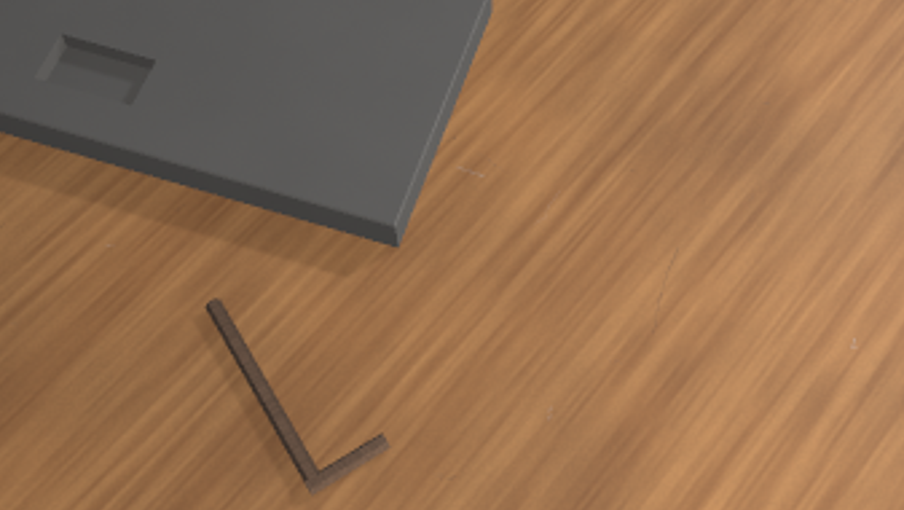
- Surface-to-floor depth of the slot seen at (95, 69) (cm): 0.5 cm
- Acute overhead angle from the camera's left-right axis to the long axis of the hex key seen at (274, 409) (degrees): 58°
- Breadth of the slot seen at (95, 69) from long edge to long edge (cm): 1.4 cm
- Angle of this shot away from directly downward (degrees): 26°
